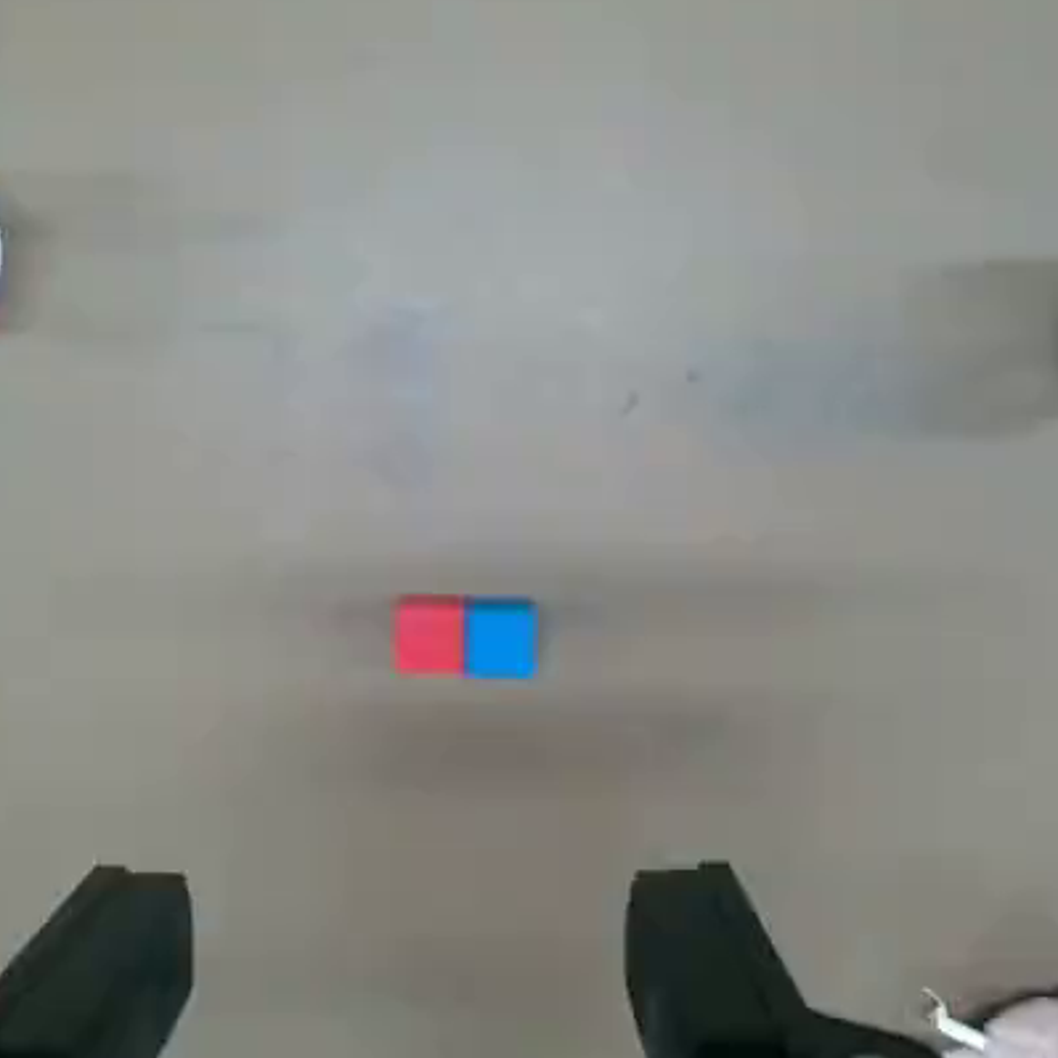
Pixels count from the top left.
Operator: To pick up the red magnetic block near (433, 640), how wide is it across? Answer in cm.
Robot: ~3.5 centimetres
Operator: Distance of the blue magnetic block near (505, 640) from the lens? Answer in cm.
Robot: ~52.2 centimetres
